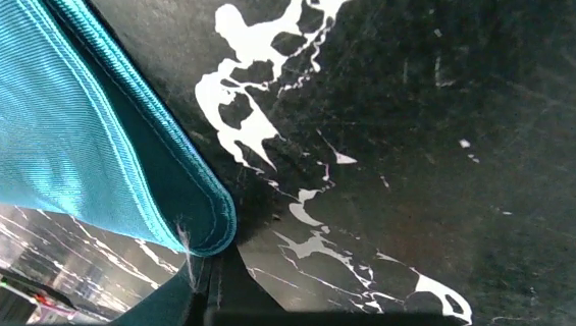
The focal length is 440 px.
[request] Could you estimate how far the spot at pixel (132,260) is from the camera? Reply in plain English.
[reply] About 8.6 inches from the camera.
[request] How much distance lies between the spot at pixel (365,300) and the spot at pixel (282,121), point to point? Reply in plain English.
[reply] About 3.2 inches.
[request] Estimate the camera's range to the spot at pixel (330,128). Reply in plain English.
[reply] Roughly 3.2 inches from the viewpoint.
[request] What's the distance from my viewpoint to the spot at pixel (515,237)? Reply in plain English.
[reply] 3.5 inches, roughly.
[request] Need depth of the spot at pixel (145,61) from the camera. Reply in plain English.
[reply] 3.3 inches or so.
